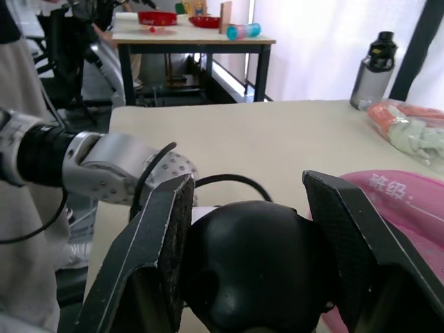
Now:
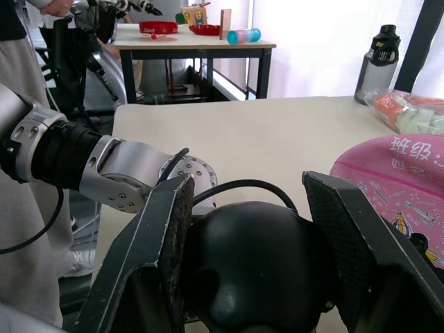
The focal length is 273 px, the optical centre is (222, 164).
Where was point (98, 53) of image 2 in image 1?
[95, 44]
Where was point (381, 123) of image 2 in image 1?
[374, 131]
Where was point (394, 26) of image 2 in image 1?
[392, 33]
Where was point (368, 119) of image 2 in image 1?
[362, 127]
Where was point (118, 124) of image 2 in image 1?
[114, 127]
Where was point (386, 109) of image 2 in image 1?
[378, 118]
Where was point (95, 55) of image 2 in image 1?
[92, 47]
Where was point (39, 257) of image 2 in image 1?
[37, 253]
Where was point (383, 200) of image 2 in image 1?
hidden
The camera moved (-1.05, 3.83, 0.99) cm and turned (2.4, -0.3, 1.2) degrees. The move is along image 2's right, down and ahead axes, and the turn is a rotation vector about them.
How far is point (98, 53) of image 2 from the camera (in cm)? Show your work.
In image 1: (95, 44)
Lens distortion: small
With the camera's turn undone = (95, 44) rotated by (-2.4, 0.3, -1.2) degrees = (97, 60)
Disparity in y = 60 − 53 = 7 px, too small to triangulate
Depth by eye ≈ 161.9 cm
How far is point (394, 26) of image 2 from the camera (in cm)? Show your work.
In image 1: (392, 33)
Lens distortion: small
With the camera's turn undone = (392, 33) rotated by (-2.4, 0.3, -1.2) degrees = (388, 43)
Disparity in y = 43 − 26 = 17 px
Pixels from centre = 43 − 164 = -121 px
Depth = (focal length × move down − pixels from centre × move ahead) ÷ disparity = (273 × 3.83 − (-121) × 0.99) ÷ 17 = (1045.59 − (-119.79)) ÷ 17 = 1165.38 ÷ 17 = 68.6 cm
